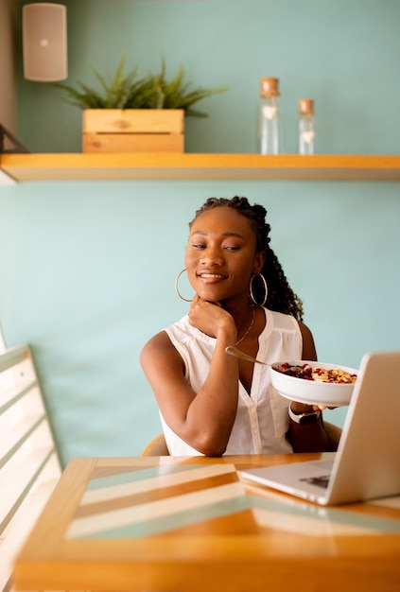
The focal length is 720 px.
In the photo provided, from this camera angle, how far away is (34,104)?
9.03 ft

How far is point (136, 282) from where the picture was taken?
9.10 feet

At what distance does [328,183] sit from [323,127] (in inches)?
8.9

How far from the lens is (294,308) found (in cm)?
196

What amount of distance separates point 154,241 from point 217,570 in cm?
206

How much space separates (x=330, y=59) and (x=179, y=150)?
2.49 feet

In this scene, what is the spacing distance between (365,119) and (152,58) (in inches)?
33.8

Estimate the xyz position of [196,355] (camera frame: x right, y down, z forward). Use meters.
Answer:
(-0.01, 0.13, 1.62)

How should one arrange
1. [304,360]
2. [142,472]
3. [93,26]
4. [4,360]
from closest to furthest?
[142,472] < [304,360] < [4,360] < [93,26]

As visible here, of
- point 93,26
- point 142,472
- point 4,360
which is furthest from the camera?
point 93,26

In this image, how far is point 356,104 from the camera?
2.82 m

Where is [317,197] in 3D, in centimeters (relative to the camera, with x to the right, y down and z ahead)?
(45, -38, 280)

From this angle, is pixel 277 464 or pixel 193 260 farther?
pixel 193 260

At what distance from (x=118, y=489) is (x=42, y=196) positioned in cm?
187

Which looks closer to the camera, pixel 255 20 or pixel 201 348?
pixel 201 348

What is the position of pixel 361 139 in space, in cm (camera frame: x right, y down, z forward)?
(63, -61, 282)

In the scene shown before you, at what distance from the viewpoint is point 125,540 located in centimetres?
83

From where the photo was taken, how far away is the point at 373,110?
2822 mm

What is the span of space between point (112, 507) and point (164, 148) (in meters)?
1.76

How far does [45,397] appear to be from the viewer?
2775mm

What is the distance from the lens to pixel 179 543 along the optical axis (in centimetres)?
82

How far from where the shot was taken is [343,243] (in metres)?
2.80

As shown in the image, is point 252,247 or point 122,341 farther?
point 122,341
